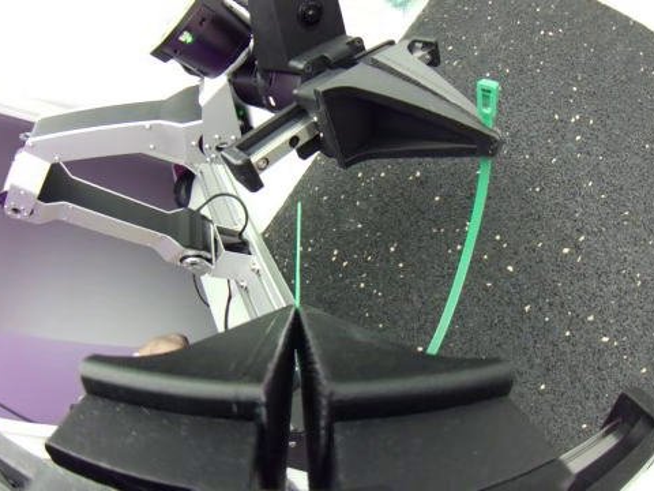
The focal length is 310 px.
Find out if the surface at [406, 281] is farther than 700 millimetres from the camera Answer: no
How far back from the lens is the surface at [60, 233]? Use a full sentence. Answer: The range from the camera to the surface at [60, 233] is 1172 millimetres.
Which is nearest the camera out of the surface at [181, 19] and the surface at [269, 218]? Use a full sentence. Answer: From the camera's viewpoint, the closer of the surface at [181, 19] and the surface at [269, 218] is the surface at [181, 19].
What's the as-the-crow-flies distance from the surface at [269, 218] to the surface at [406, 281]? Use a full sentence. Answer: The Euclidean distance from the surface at [269, 218] to the surface at [406, 281] measures 284 millimetres.
